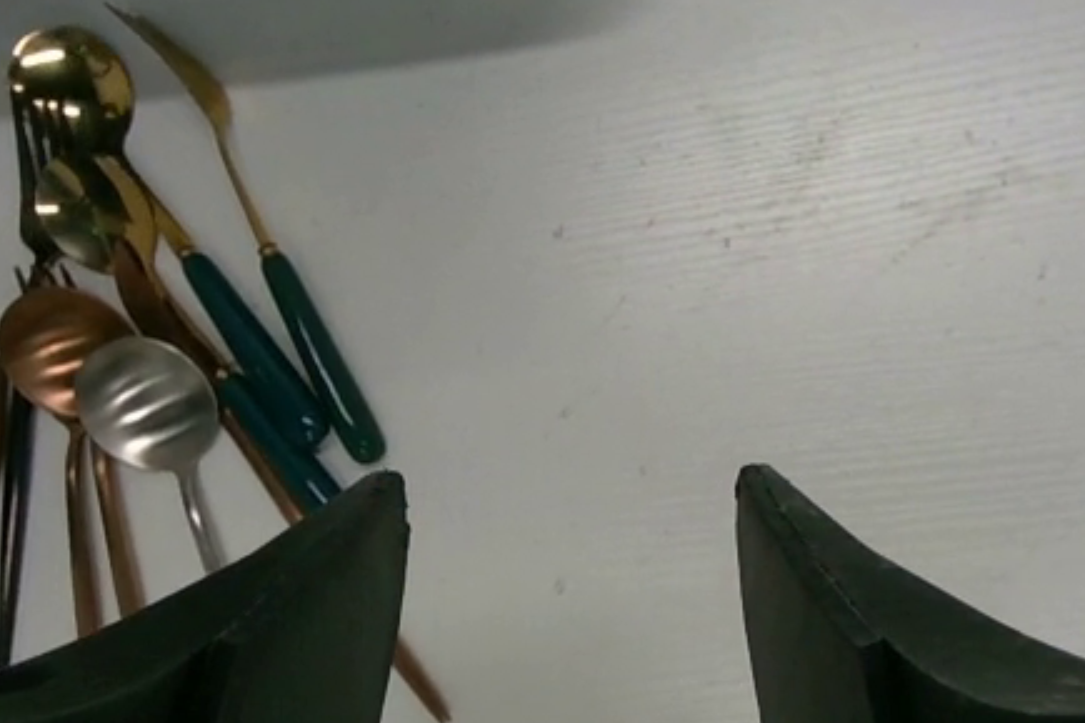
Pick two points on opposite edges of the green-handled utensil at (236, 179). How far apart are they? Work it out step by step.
Physical span ≈ 18.3 cm
Edge pixels: (154, 24), (383, 455)
Span in the image = √((383 - 154)² + (455 - 24)²) = 488 px
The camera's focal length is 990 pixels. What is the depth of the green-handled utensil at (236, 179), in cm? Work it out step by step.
Distance from the camera = focal length × physical span / span in the image = 990 × 18.3 / 488 = 37.1 cm
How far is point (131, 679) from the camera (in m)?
0.075
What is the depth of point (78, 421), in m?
0.359
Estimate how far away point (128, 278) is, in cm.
35.8
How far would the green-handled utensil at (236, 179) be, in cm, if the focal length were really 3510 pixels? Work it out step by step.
Distance from the camera = focal length × physical span / span in the image = 3510 × 18.3 / 488 = 131.6 cm
